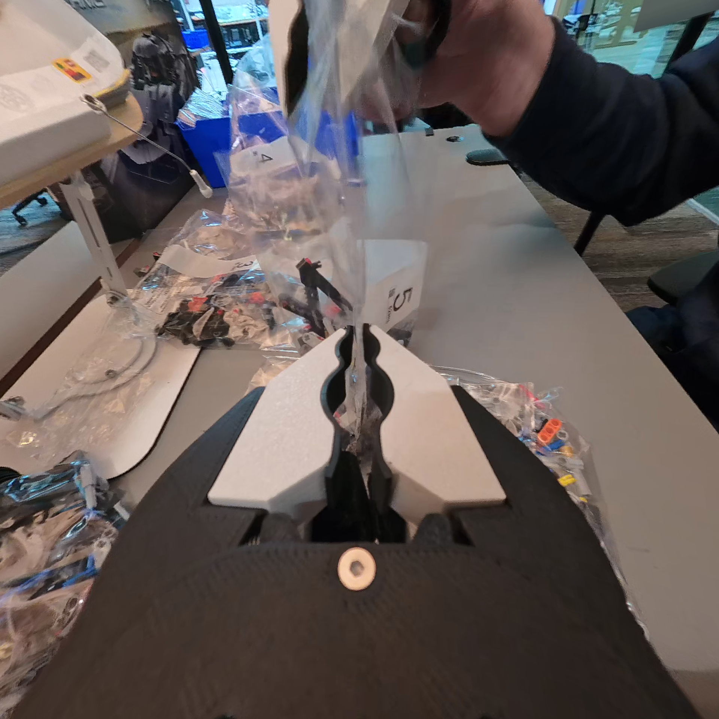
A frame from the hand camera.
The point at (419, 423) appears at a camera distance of 3.2 in.
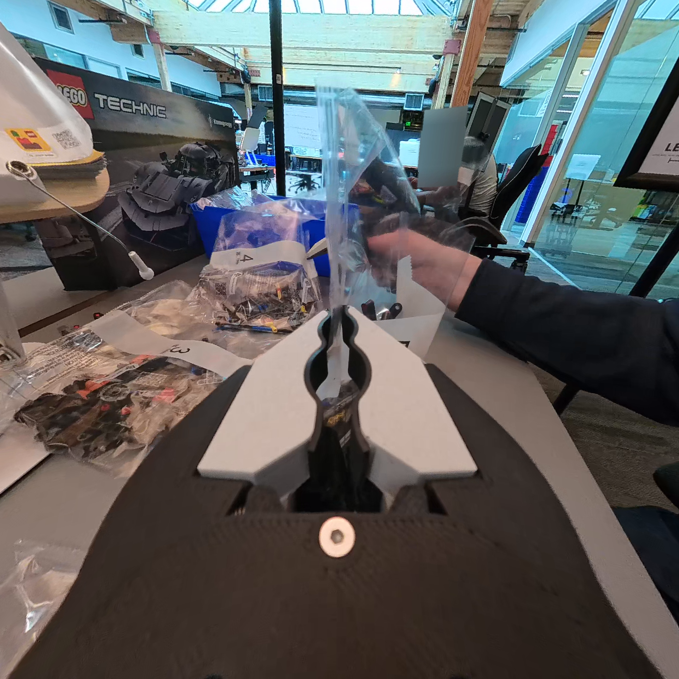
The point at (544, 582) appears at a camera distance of 1.8 in.
